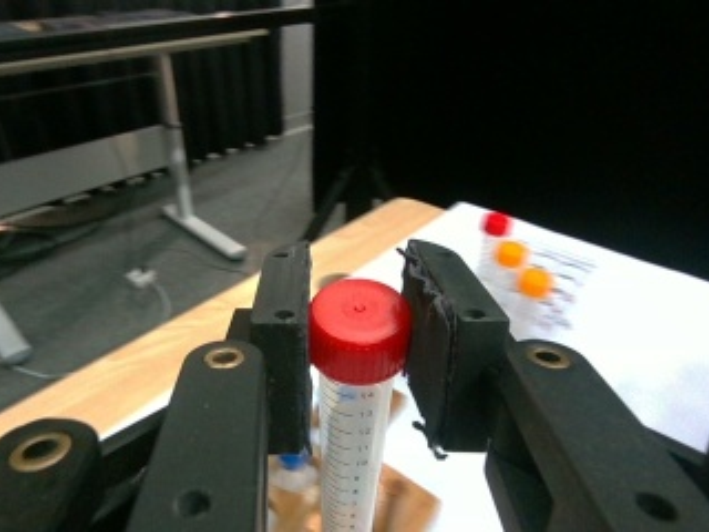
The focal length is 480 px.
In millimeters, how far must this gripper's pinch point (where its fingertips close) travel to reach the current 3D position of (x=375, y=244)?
508

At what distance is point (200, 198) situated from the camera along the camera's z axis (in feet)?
6.811

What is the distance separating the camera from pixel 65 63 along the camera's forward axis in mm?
925

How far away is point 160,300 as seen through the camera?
4.813ft

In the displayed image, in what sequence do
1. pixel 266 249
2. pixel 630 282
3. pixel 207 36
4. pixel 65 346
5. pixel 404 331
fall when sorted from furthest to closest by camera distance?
1. pixel 266 249
2. pixel 65 346
3. pixel 207 36
4. pixel 630 282
5. pixel 404 331

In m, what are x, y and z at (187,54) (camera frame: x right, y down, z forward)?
(-0.744, -0.940, 2.074)

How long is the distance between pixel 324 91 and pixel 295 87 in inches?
56.44

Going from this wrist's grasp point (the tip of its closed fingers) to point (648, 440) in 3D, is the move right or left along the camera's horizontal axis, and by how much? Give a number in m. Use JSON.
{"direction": "right", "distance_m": 0.032}

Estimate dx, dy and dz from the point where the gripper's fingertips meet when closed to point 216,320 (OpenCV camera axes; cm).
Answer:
(-14.1, 4.7, 36.5)

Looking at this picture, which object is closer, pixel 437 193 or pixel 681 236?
pixel 681 236

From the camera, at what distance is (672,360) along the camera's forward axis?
43.7 cm

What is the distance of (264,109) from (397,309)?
2.650 meters

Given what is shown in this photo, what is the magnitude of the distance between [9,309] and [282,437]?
1.676m

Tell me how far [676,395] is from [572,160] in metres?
0.783

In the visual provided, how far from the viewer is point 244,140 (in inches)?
99.81

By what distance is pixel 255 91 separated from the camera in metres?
2.456

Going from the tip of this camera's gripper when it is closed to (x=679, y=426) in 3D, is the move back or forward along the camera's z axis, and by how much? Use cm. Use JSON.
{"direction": "forward", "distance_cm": 26.2}

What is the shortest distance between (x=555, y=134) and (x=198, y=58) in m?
1.682

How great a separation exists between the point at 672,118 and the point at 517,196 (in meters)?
0.367

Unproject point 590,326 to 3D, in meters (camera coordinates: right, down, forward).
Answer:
(0.220, 0.057, 0.470)

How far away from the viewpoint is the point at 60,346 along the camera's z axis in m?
1.268

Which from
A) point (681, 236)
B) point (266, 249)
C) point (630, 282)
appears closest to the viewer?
point (630, 282)

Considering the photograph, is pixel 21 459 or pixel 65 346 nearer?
pixel 21 459

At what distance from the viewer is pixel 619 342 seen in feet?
1.483

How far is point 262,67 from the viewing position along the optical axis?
2.428 metres

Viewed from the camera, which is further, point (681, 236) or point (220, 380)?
point (681, 236)

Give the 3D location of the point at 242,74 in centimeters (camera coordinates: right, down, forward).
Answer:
(-55.9, -95.3, 235.0)
